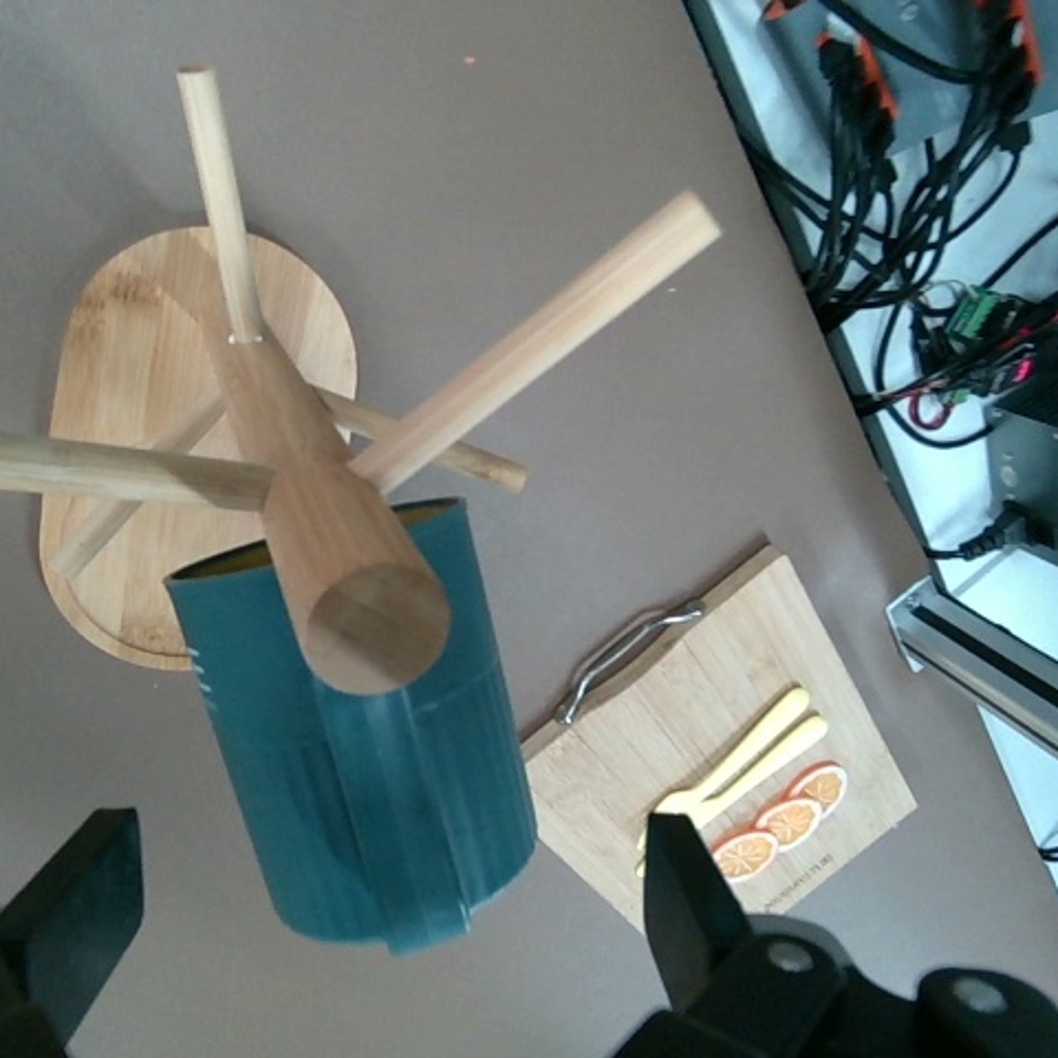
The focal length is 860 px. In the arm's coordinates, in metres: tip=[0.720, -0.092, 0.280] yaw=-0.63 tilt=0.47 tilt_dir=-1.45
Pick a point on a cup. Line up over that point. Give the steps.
Cup: pixel (375, 772)
Spot straight below the gripper: (373, 814)
Gap right in the picture ~ 0.002 m
Gap up in the picture ~ 0.010 m
Picture right, in the arm's axes = (cos(yaw), sin(yaw)) = (cos(-0.63), sin(-0.63)) = (0.808, -0.589)
Picture up, in the arm's axes = (-sin(yaw), cos(yaw)) = (0.589, 0.808)
Move = gap right * picture right + gap up * picture up = 0.002 * (0.808, -0.589) + 0.010 * (0.589, 0.808) = (0.008, 0.007) m
Goal = tip + move = (0.720, -0.092) + (0.008, 0.007) = (0.728, -0.085) m
Distance to move = sqrt(0.008**2 + 0.007**2) = 0.011 m
Lined up to begin with (within 0.02 m)? 0.011 < 0.02, so yes
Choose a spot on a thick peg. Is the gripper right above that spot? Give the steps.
Thick peg: pixel (340, 552)
Spot straight below the gripper: (373, 814)
Gap right in the picture ~ -0.005 m
Gap up in the picture ~ 0.068 m
Picture right, in the arm's axes = (cos(yaw), sin(yaw)) = (cos(-0.63), sin(-0.63)) = (0.808, -0.589)
Picture up, in the arm's axes = (-sin(yaw), cos(yaw)) = (0.589, 0.808)
Move = gap right * picture right + gap up * picture up = -0.005 * (0.808, -0.589) + 0.068 * (0.589, 0.808) = (0.036, 0.058) m
Goal = tip + move = (0.720, -0.092) + (0.036, 0.058) = (0.756, -0.034) m
Distance to move = sqrt(0.036**2 + 0.058**2) = 0.068 m
Lined up (within 0.02 m)? 0.068 >= 0.02, so no
